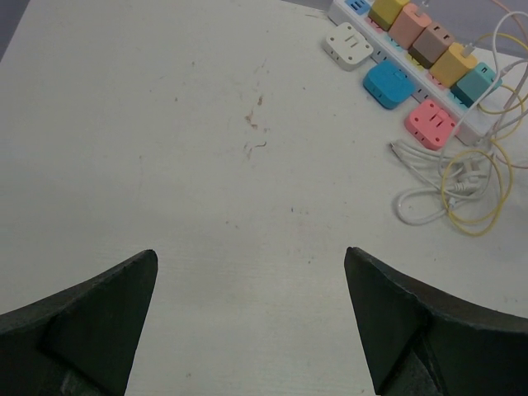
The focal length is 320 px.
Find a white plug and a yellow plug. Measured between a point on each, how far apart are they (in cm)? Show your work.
White plug: pixel (345, 44), depth ≈ 47.1 cm
Yellow plug: pixel (454, 65), depth ≈ 43.7 cm
Gap in the image plane ≈ 14.9 cm
Depth gap = 47.1 - 43.7 = 3.4 cm
Distance = √(gap in the image plane² + depth gap²) = √(14.9² + 3.4²) = 15.3 cm
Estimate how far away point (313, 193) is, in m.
0.391
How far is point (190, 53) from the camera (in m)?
0.429
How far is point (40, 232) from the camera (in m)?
0.315
